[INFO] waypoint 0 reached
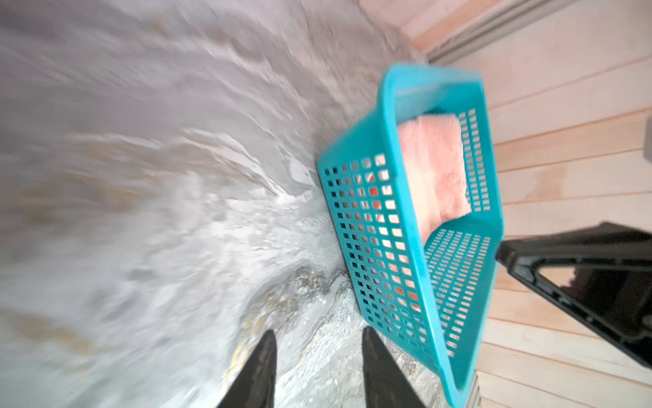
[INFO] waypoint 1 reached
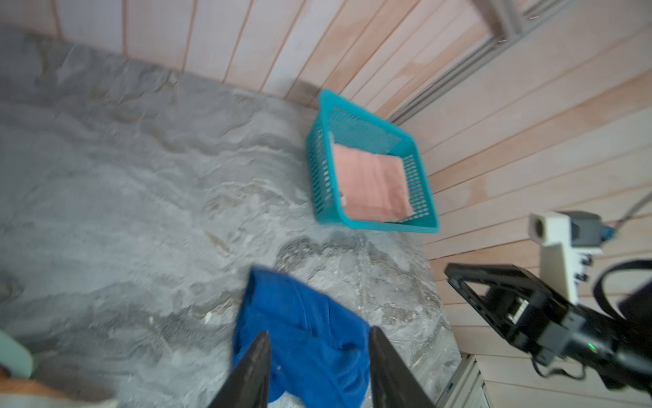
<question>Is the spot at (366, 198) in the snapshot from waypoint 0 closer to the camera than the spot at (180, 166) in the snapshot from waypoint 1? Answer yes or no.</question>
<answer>yes</answer>
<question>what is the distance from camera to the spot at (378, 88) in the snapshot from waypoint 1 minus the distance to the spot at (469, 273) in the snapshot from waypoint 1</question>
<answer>13.8 in</answer>
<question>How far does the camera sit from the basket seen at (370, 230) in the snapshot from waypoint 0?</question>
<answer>8.0 in</answer>
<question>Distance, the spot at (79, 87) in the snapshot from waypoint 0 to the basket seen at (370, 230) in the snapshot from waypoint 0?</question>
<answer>8.2 in</answer>
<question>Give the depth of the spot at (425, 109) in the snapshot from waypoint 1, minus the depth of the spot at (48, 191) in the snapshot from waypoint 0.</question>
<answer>24.0 in</answer>
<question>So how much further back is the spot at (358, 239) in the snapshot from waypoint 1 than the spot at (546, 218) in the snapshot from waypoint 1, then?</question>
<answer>11.3 in</answer>
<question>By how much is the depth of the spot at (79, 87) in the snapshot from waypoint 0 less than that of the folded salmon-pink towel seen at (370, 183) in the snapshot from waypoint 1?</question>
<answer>18.4 in</answer>
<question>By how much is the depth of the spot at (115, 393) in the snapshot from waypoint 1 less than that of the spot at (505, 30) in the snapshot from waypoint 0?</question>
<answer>8.0 in</answer>
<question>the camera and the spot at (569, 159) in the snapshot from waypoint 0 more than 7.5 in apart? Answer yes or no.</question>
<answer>yes</answer>
